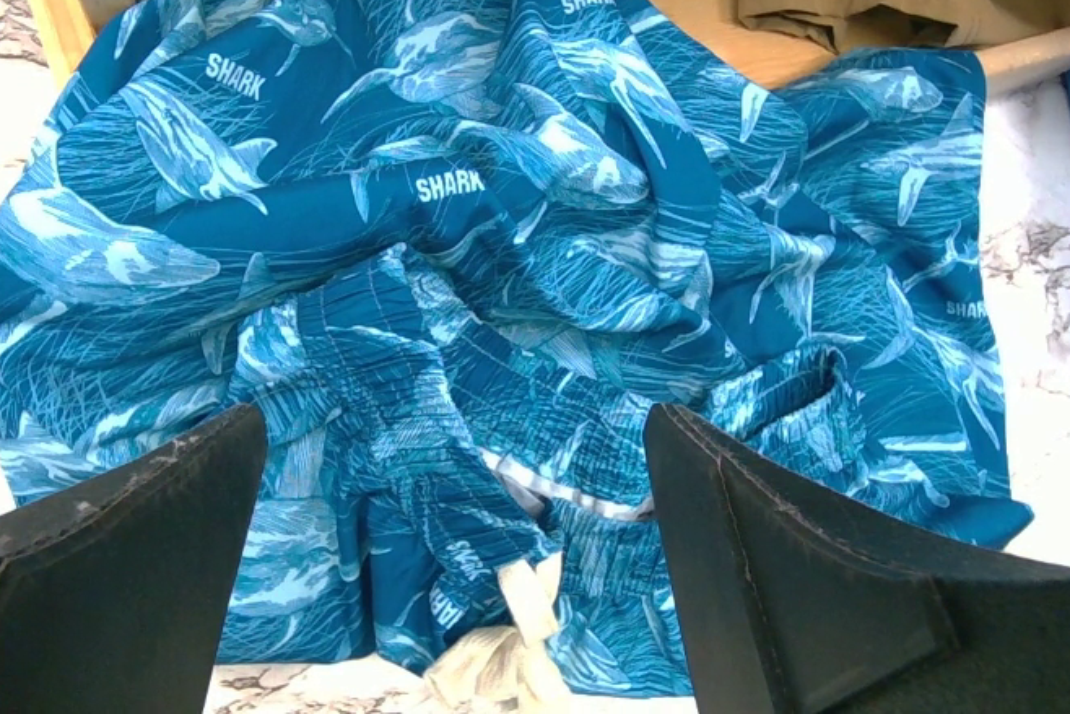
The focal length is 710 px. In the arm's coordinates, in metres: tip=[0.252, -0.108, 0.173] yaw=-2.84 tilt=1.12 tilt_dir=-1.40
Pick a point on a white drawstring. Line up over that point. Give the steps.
White drawstring: pixel (498, 672)
Going straight down, the gripper lands at: (392, 451)
Error right in the image ≈ 0.054 m
Error up in the image ≈ -0.086 m
Image right, in the arm's axes = (cos(yaw), sin(yaw)) = (cos(-2.84), sin(-2.84)) = (-0.955, -0.297)
Image up, in the arm's axes = (-sin(yaw), cos(yaw)) = (0.297, -0.955)
Move = error right × image right + error up × image up = 0.054 × (-0.955, -0.297) + (-0.086) × (0.297, -0.955) = (-0.077, 0.066) m
Target = tip + move = (0.252, -0.108) + (-0.077, 0.066) = (0.175, -0.042) m
Distance to move = √((-0.077)² + 0.066²) = 0.101 m
Already lined up (within 0.02 m)? 0.101 ≥ 0.02, so no
